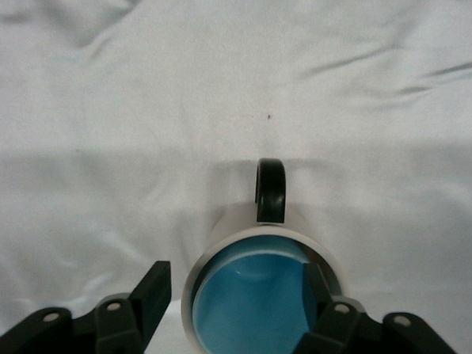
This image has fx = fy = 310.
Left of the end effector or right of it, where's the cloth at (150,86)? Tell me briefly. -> The cloth at (150,86) is positioned to the gripper's left.
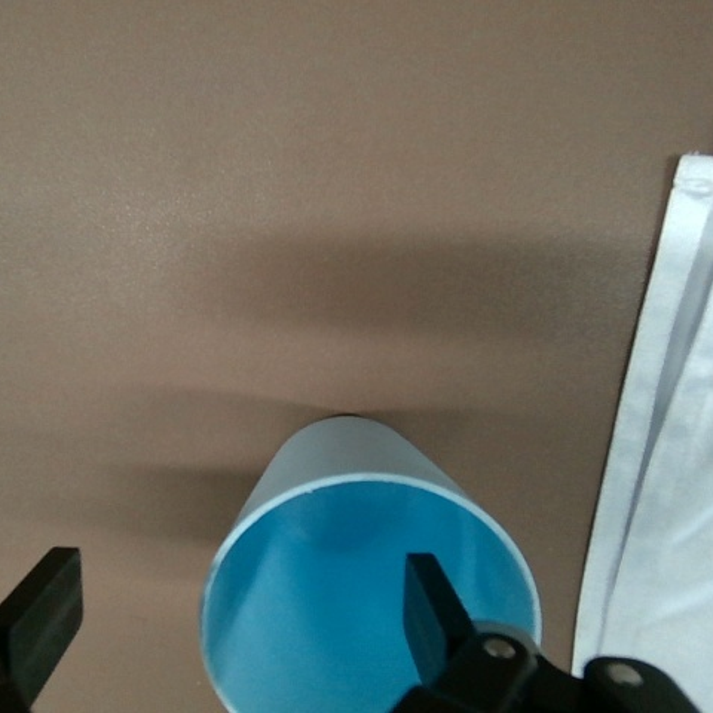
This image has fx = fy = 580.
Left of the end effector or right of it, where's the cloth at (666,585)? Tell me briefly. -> The cloth at (666,585) is positioned to the gripper's right.
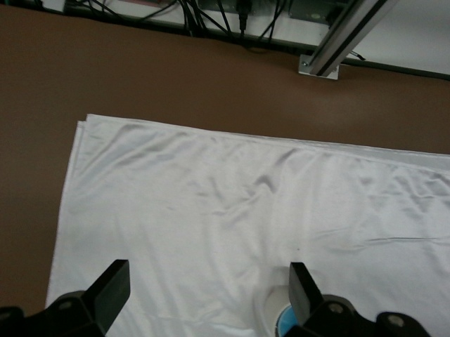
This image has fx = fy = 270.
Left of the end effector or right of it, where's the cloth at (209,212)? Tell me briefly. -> The cloth at (209,212) is positioned to the gripper's left.
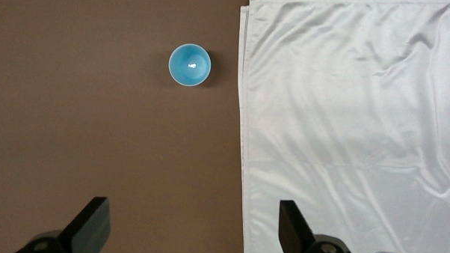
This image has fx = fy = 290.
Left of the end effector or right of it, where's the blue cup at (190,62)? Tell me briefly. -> The blue cup at (190,62) is positioned to the gripper's left.
